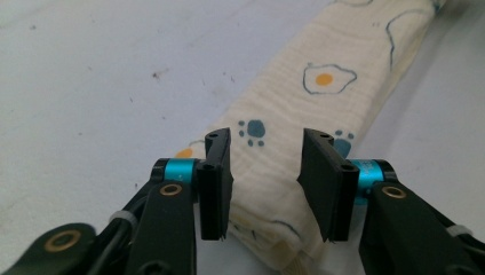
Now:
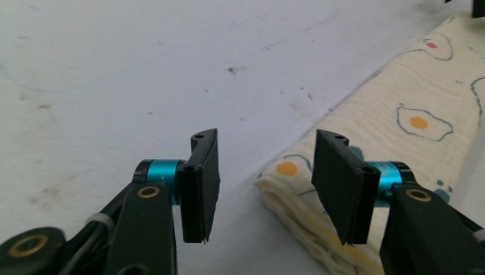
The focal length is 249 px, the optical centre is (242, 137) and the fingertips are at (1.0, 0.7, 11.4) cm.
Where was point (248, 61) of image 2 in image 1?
[172, 62]
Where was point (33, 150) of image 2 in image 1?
out of view
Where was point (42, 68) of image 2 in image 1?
out of view
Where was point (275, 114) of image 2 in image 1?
[196, 105]
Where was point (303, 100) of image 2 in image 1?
[225, 84]
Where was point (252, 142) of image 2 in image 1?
[173, 137]
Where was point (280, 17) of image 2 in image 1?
[205, 11]
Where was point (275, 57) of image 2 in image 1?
[198, 51]
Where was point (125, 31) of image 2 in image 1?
[58, 66]
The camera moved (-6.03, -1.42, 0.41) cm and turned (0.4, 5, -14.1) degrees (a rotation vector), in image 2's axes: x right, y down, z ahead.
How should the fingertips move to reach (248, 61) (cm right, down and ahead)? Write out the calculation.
Match in image 1: (172, 62)
Lens distortion: small
Corrected for the turn = (172, 62) rotated by (-0.4, -5, 14.1) degrees = (169, 44)
Disparity in x = 169 - 248 = -79 px
Pixels from centre = 169 - 242 = -73 px
Depth = (focal length · move right - pixels from centre · move ahead) / disparity = (249 · (-6.03) - (-73) · 0.41) / (-79) = (-1501.47 - (-29.93)) / (-79) = -1471.54 / (-79) = 18.6 cm
Right of the camera = (x - centre x) · depth / focal length = (248 - 242) · 18.6 / 249 = 0.4 cm
Down from the camera = (y - centre y) · depth / focal length = (61 - 137) · 18.6 / 249 = -5.7 cm
From the fingertips = (right, down, depth) - fingertips = (0.4, -5.7, 18.6) - (1.0, 0.7, 11.4) = (-0.6, -6.4, 7.2) cm
Between the fingers? no
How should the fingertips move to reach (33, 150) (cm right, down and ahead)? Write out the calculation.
Match in image 1: out of view, so can't triangulate
Estimated depth ≈ 12.3 cm
Right of the camera = (x - centre x) · depth / focal length = (33 - 242) · 12.3 / 249 = -10.3 cm
Down from the camera = (y - centre y) · depth / focal length = (150 - 137) · 12.3 / 249 = 0.6 cm
From the fingertips = (right, down, depth) - fingertips = (-10.3, 0.6, 12.3) - (1.0, 0.7, 11.4) = (-11.3, -0.1, 0.9) cm
Between the fingers? no
